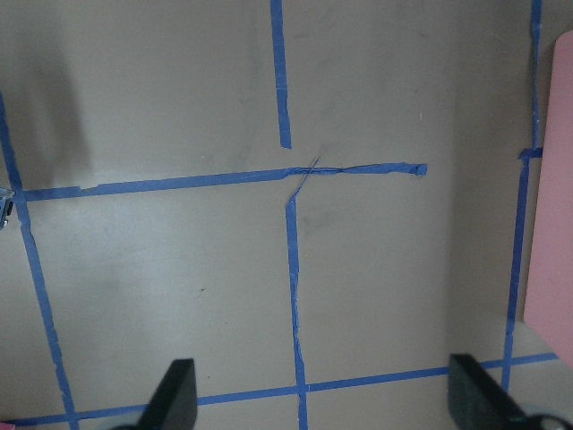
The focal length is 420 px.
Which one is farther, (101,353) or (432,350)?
(432,350)

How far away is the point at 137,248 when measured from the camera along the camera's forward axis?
393mm

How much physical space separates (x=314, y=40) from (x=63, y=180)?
25.4cm

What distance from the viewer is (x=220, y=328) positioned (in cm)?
42.2

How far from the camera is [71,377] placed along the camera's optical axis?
42.1 cm

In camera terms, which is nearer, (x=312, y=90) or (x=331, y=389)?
(x=312, y=90)

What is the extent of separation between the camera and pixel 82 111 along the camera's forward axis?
0.36 meters

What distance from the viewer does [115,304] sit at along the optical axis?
15.94 inches

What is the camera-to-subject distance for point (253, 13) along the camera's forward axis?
1.149 feet

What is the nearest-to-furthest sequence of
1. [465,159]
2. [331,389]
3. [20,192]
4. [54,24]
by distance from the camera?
[54,24] → [20,192] → [465,159] → [331,389]

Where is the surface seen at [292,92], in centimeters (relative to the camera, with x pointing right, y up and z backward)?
(0.4, 11.0, -37.0)

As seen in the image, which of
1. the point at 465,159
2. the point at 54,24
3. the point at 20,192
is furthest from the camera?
the point at 465,159

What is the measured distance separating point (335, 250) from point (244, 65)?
192 millimetres

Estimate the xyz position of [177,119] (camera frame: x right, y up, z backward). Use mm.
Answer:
(-97, 85, -366)

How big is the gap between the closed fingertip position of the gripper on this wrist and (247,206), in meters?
0.25

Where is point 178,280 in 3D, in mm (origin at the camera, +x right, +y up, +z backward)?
(-106, -63, -405)

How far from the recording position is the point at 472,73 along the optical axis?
1.249 ft

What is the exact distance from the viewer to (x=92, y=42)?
1.128 feet

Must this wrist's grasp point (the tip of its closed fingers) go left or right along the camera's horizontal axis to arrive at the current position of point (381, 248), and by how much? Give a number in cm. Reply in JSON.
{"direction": "right", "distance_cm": 8.2}

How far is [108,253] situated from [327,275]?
212mm

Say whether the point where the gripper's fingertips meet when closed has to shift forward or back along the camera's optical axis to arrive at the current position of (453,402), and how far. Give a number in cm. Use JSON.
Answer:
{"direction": "back", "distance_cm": 1.9}

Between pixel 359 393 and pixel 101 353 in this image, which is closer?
pixel 101 353

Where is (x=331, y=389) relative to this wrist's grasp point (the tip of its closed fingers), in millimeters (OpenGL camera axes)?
(36, -131, -294)

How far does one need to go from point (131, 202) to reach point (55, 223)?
0.07m

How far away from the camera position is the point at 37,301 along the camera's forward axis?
0.40 m

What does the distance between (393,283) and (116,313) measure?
27.9 centimetres

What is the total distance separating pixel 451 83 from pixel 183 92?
243 millimetres
